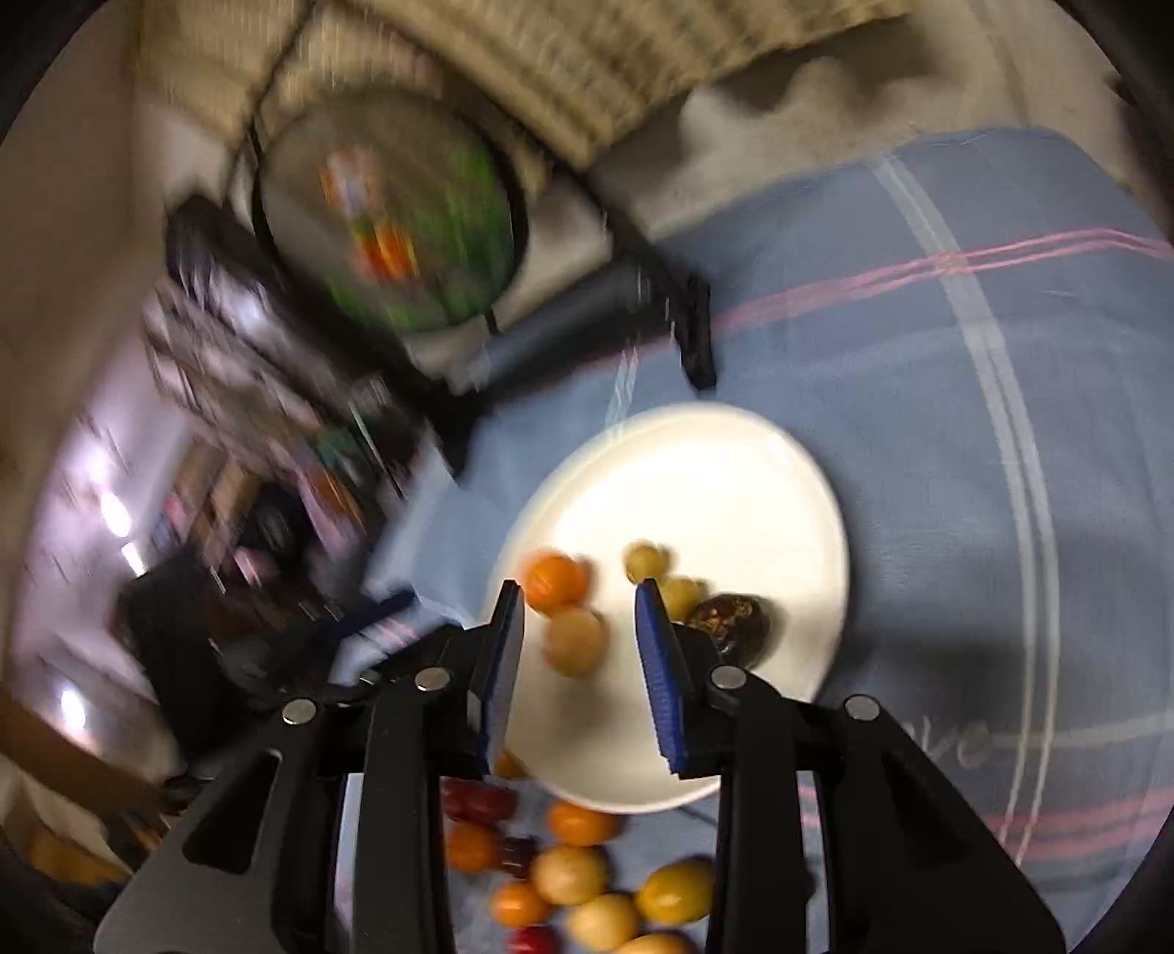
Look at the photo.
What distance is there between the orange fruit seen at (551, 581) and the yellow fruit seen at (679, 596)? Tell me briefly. Just about 9 cm.
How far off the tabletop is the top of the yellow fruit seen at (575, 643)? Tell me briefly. It reaches 4 cm.
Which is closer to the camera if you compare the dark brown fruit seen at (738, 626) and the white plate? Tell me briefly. The dark brown fruit is closest.
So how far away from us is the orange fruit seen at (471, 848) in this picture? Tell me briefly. Around 23 cm.
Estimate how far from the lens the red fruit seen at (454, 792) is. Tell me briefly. About 26 cm from the camera.
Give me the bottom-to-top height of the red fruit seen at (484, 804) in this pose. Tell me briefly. I'd say 4 cm.
